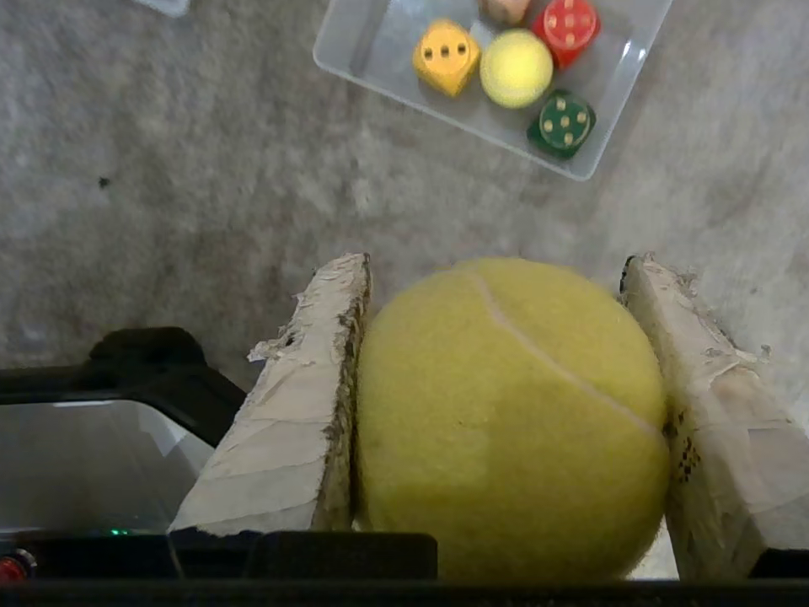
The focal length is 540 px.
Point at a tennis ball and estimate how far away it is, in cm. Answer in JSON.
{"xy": [515, 67], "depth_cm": 47.0}
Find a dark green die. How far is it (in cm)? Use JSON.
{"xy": [561, 124], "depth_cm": 48.2}
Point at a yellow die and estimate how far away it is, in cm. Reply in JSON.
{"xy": [443, 55], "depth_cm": 47.6}
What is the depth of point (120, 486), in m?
0.353
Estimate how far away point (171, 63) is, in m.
0.536
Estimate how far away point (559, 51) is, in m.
0.477
